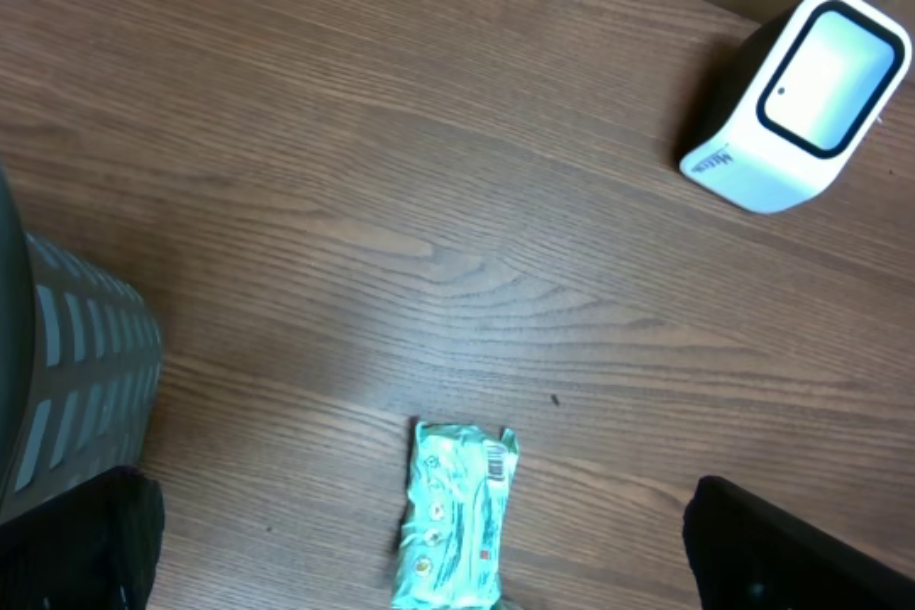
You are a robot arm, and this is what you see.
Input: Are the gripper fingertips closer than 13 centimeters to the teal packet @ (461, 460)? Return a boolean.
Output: False
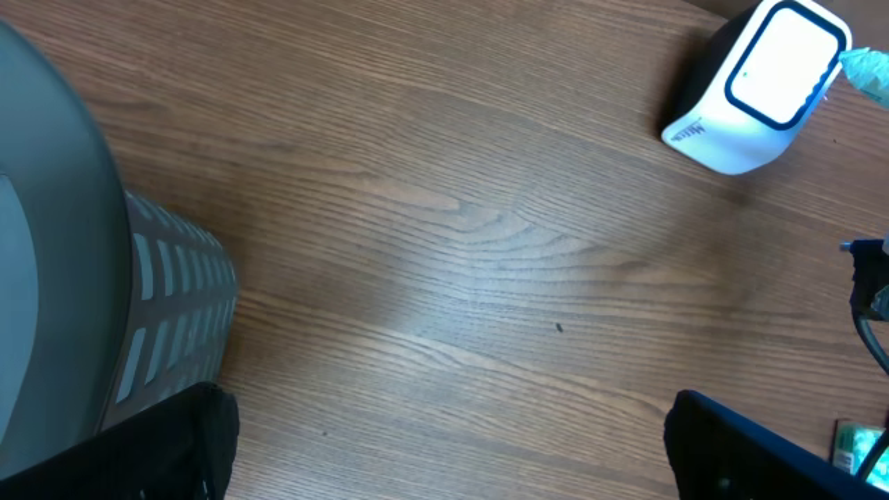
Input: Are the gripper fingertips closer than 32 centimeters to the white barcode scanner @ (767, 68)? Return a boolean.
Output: False
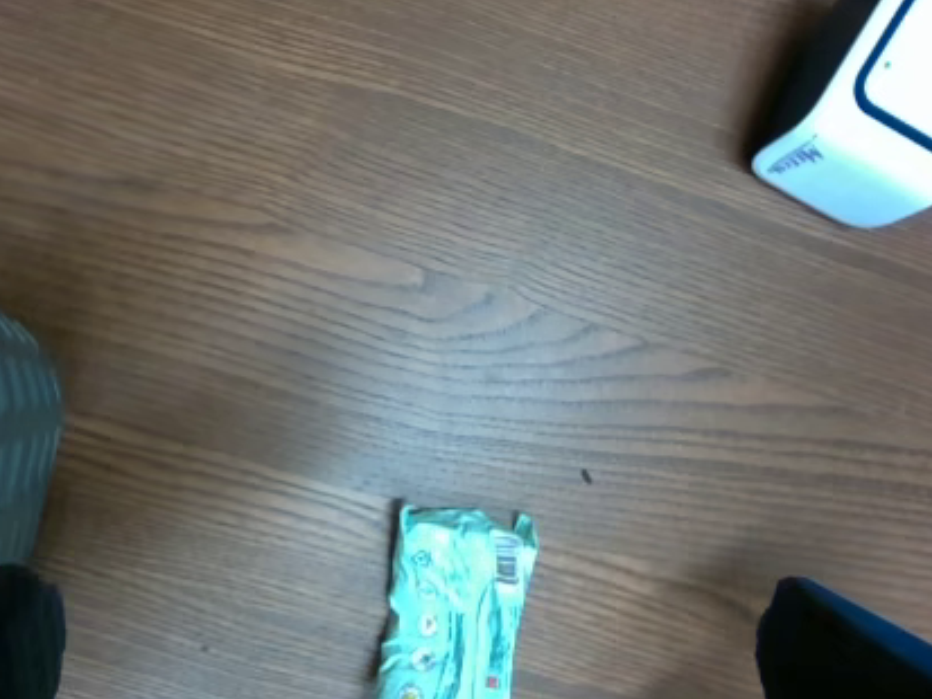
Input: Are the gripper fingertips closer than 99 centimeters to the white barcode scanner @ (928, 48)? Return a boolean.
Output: True
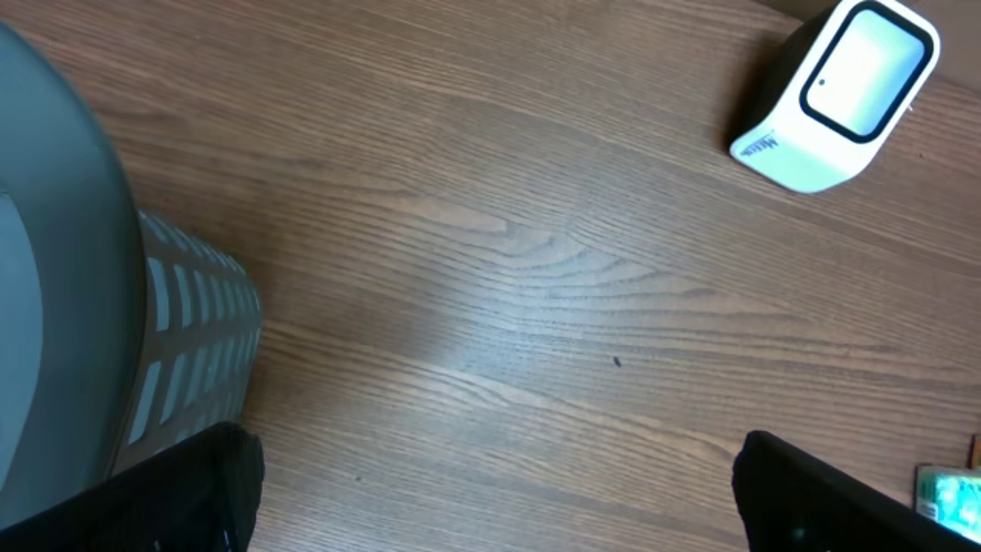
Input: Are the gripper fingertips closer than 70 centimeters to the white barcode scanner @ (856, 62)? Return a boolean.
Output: True
